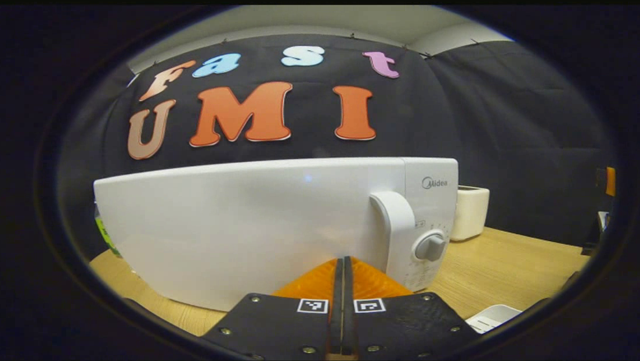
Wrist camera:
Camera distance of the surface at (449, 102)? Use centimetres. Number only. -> 56.9
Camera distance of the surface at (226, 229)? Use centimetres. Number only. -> 12.8
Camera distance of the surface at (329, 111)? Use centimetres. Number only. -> 59.4
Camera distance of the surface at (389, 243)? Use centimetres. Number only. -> 12.3
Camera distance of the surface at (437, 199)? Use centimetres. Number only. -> 14.6
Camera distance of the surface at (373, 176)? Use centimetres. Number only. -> 13.2
